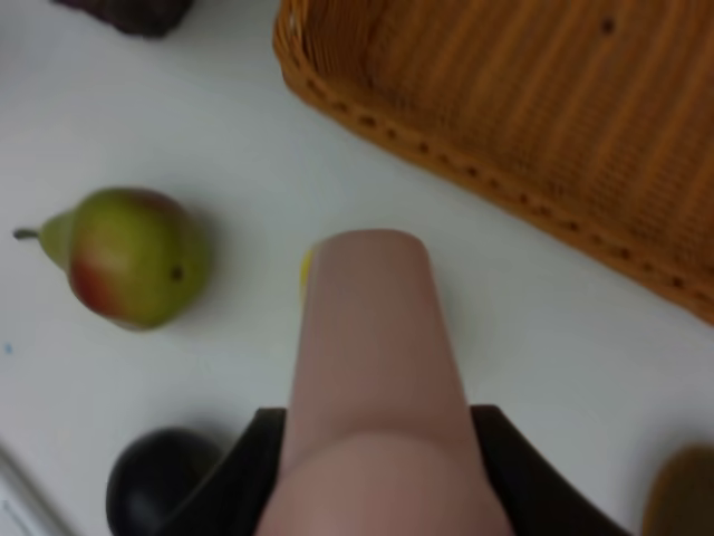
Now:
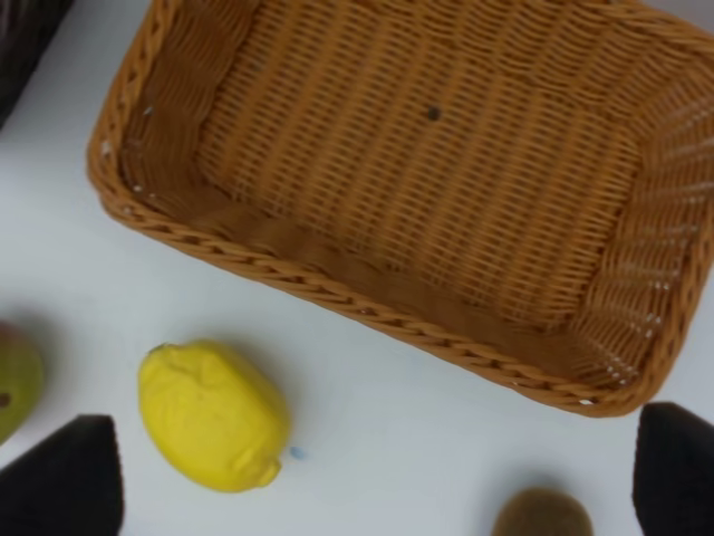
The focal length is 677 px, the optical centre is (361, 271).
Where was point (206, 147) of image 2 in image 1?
[375, 49]
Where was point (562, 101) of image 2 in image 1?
out of view
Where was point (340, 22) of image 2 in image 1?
out of view
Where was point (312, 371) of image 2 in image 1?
[459, 289]
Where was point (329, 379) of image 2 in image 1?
[476, 299]
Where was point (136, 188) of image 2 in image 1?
[316, 67]
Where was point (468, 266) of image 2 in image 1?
[636, 193]
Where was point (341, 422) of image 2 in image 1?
[485, 345]
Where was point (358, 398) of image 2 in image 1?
[505, 322]
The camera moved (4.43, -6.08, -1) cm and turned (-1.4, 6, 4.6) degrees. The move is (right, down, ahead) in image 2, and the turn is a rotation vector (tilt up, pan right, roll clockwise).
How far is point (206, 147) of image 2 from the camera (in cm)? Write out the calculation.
Same point in image 1: (375, 49)
Lens distortion: small
With the camera's turn undone = (375, 49) rotated by (1.4, -6, -4.6) degrees = (285, 32)
Disparity in y = 32 − 147 = -115 px
Pixels from centre = 32 − 271 = -239 px
Depth = (focal length × move down − pixels from centre × move ahead) / disparity = (677 × (-6.08) − (-239) × (-1)) / (-115) = (-4116.16 − 239) / (-115) = -4355.16 / (-115) = 37.9 cm
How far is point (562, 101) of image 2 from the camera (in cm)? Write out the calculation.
Same point in image 1: out of view, so can't triangulate
Depth by eye ≈ 40.6 cm
